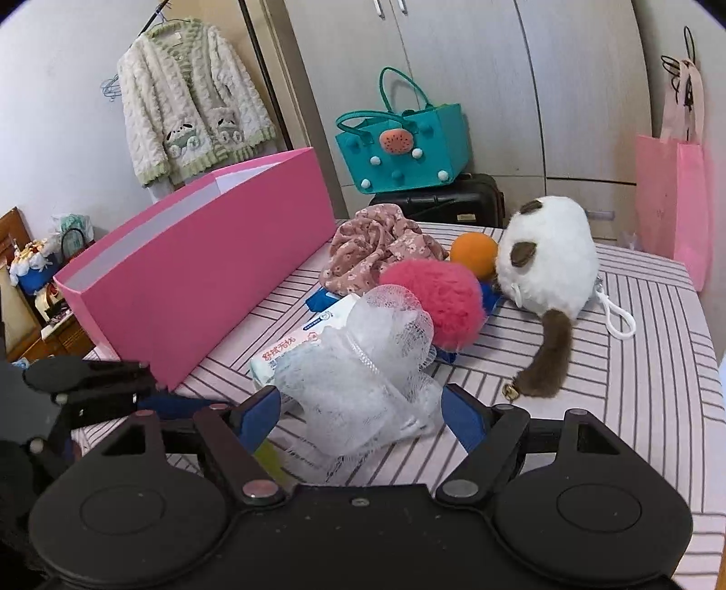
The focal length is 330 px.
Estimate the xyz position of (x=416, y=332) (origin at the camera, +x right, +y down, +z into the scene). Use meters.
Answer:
(0.027, 0.008, 0.156)

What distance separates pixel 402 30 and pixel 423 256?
36.15 inches

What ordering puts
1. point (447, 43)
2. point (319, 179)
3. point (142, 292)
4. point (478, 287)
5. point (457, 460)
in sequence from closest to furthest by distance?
point (457, 460) → point (478, 287) → point (142, 292) → point (319, 179) → point (447, 43)

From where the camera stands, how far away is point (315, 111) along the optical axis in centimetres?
113.2

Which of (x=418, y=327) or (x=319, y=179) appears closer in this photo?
(x=418, y=327)

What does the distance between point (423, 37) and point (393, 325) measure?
3.174ft

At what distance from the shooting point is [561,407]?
153 mm

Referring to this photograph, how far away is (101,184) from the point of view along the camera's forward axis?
46.32 inches

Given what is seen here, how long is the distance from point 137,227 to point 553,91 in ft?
3.223

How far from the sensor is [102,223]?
1237 millimetres

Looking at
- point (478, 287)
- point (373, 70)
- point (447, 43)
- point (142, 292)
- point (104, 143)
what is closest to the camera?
point (478, 287)

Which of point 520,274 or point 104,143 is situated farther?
point 104,143

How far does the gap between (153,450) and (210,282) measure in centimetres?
22.0

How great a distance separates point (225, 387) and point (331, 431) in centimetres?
11.9

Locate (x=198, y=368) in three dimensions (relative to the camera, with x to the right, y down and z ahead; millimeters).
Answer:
(-132, 43, 255)

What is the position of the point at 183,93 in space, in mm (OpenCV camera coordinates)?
(-617, -777, 874)

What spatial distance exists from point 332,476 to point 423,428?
0.052 metres

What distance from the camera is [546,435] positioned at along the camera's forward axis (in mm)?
78

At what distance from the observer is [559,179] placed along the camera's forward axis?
798mm

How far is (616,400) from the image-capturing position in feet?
0.469

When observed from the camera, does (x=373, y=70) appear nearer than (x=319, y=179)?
No

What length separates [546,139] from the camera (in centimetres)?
74.2

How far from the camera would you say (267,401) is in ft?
0.388
